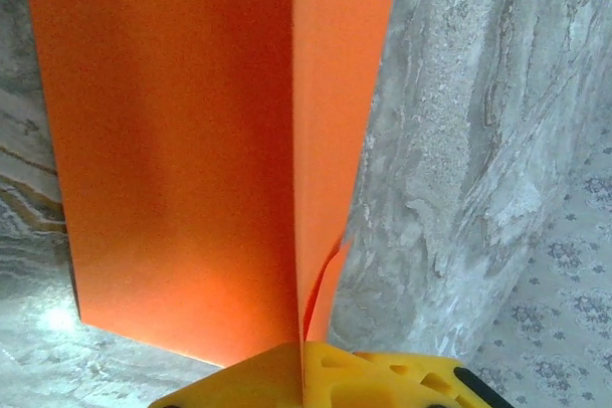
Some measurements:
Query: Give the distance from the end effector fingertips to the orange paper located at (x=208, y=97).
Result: roughly 6.4 centimeters
